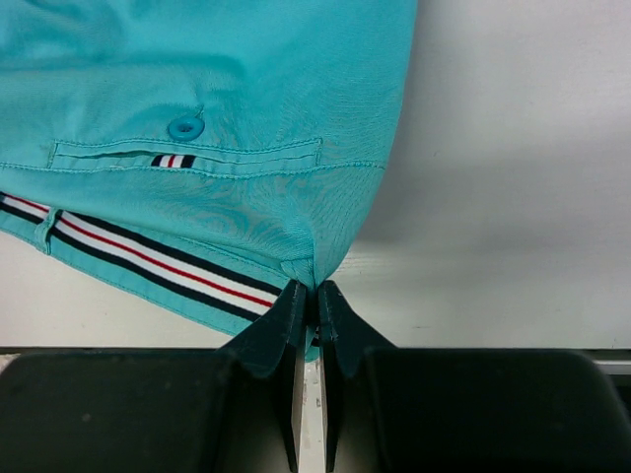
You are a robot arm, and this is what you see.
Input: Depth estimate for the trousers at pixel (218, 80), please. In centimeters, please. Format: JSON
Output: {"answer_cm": 21.3}
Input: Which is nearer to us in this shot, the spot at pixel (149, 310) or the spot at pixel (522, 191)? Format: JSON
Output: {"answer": "spot at pixel (522, 191)"}
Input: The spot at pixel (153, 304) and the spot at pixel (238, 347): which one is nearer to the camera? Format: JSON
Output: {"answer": "spot at pixel (238, 347)"}
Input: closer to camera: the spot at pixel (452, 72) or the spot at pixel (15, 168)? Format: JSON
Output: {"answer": "spot at pixel (452, 72)"}
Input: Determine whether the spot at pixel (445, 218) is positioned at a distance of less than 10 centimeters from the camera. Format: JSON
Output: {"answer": false}
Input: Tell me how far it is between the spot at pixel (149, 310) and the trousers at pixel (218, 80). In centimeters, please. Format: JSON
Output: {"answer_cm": 16.5}
